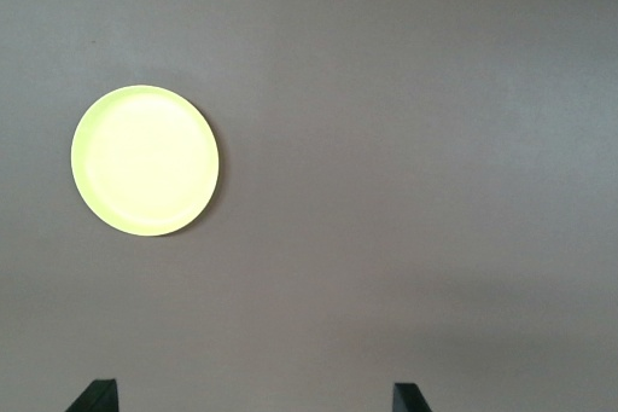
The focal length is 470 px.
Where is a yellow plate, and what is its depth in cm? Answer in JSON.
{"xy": [145, 152], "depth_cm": 59.1}
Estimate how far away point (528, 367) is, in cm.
61.9
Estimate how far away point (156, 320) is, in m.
0.628
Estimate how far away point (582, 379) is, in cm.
61.9
